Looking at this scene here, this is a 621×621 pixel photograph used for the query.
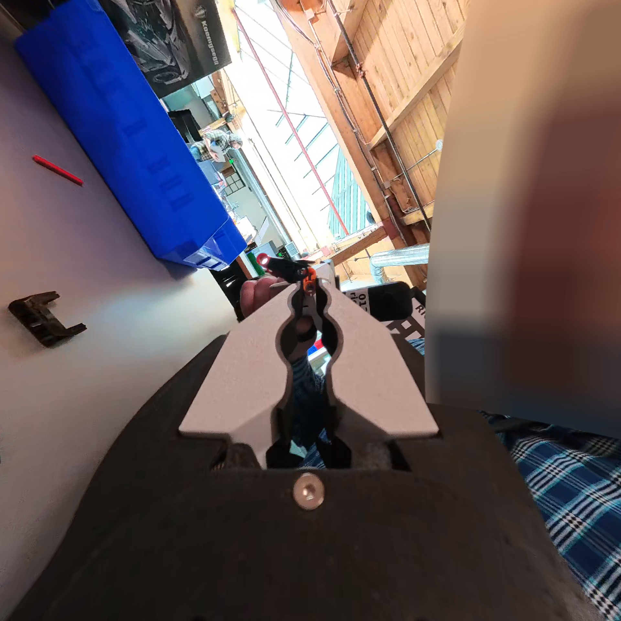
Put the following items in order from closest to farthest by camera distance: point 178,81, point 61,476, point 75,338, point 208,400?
1. point 208,400
2. point 61,476
3. point 75,338
4. point 178,81

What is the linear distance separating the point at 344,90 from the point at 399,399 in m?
5.089

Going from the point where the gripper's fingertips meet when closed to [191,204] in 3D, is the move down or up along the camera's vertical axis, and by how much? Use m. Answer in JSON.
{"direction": "up", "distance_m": 0.110}

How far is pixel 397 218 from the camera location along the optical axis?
426.3 centimetres

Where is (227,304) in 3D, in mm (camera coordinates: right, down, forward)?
(-179, -12, 563)

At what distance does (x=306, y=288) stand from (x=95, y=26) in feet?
1.283

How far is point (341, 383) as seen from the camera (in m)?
0.076

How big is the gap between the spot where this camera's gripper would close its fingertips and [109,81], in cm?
35.0

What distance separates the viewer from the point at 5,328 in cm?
10.9

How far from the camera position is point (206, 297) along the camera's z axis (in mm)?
428

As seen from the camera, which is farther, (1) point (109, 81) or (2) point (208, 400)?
(1) point (109, 81)

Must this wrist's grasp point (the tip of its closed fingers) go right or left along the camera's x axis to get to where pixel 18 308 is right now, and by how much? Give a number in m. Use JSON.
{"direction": "left", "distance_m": 0.129}

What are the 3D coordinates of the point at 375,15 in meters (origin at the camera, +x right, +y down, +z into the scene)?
(0.750, -3.412, 3.015)

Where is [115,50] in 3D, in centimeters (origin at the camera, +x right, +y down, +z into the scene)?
(-21.0, -28.1, 28.2)

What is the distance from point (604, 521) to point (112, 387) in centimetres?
33.0

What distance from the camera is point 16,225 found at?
14.6 cm

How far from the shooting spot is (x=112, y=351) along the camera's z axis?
0.161 m

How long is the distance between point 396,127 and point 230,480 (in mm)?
4626

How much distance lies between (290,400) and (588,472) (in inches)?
11.36

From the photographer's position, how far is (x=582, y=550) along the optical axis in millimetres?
171

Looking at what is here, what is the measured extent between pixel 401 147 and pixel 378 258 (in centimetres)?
163.3

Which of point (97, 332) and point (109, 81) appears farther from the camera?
point (109, 81)

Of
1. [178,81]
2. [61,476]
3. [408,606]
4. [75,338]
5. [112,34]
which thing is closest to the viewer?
[408,606]

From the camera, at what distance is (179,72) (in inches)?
18.59

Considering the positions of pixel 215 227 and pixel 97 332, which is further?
pixel 215 227

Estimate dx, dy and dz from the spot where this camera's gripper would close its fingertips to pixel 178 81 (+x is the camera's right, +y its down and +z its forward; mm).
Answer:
(-246, -410, 332)

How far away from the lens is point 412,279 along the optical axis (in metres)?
4.350
